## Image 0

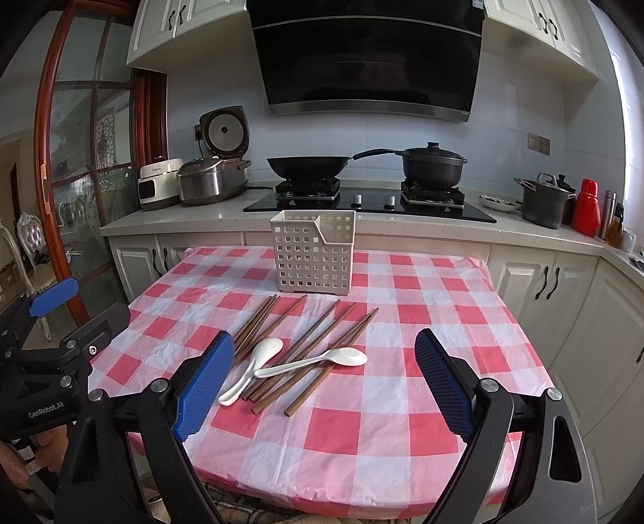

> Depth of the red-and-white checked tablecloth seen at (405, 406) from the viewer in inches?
About 9.9 in.
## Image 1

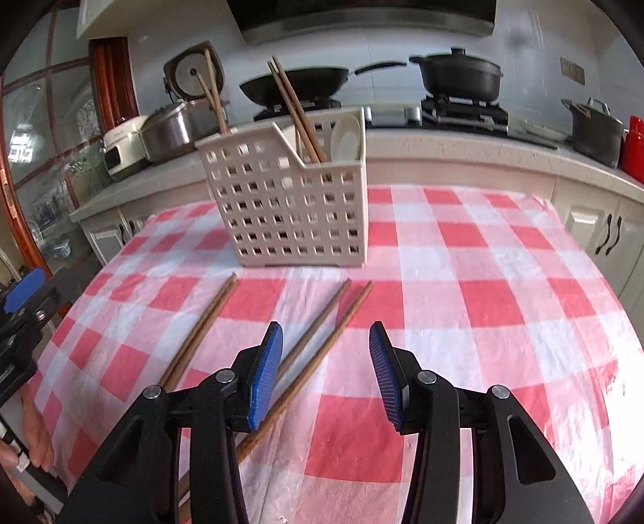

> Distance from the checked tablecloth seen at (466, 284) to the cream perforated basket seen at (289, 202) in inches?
Close to 7.2 in.
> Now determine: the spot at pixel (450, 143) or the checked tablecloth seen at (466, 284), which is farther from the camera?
It would be the spot at pixel (450, 143).
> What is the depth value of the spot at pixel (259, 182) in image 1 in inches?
Looks like 8.3 in.
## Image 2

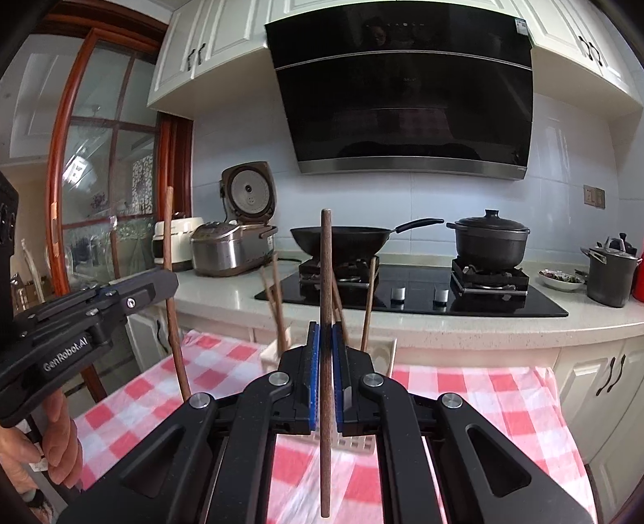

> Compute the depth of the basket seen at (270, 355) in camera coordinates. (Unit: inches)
Around 11.1 in.
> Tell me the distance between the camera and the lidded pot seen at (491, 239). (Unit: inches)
About 21.3 in.
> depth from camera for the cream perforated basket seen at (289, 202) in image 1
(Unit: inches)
It's about 8.7 in away.
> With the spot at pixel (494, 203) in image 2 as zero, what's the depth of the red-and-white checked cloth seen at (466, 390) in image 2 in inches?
Around -18.7 in, I think.
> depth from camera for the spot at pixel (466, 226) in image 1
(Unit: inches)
I'd estimate 11.4 in.
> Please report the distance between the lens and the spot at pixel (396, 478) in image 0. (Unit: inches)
I'd say 6.7 in.
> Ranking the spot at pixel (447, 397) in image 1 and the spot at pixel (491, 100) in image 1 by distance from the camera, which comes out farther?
Probably the spot at pixel (491, 100) in image 1.
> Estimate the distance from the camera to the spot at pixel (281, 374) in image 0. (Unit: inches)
11.9 in from the camera.
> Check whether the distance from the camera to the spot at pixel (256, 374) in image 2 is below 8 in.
no
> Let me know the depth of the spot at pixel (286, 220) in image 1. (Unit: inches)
Roughly 9.1 in.
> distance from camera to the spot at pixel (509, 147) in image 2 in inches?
It's 25.4 in away.
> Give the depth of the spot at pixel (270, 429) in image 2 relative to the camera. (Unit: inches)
About 2.4 in from the camera.
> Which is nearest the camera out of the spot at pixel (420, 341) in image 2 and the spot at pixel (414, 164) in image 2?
The spot at pixel (420, 341) in image 2 is nearer.
